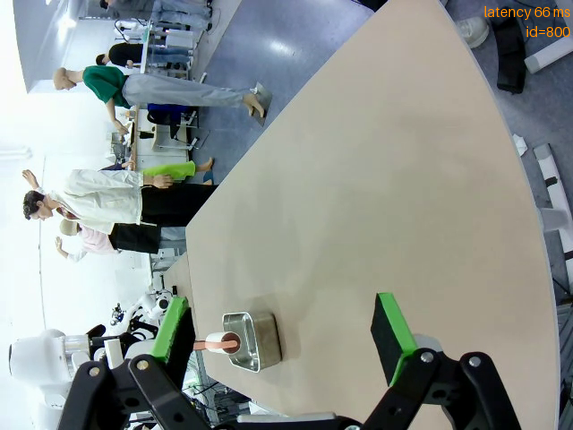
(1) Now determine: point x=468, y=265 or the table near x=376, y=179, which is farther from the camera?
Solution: The table near x=376, y=179
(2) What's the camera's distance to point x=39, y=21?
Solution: 123.6 inches
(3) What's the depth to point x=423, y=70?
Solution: 12.8 inches
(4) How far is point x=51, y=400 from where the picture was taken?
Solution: 16.3 inches
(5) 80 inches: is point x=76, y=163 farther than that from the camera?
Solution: Yes
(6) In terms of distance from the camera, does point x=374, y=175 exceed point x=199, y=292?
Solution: No
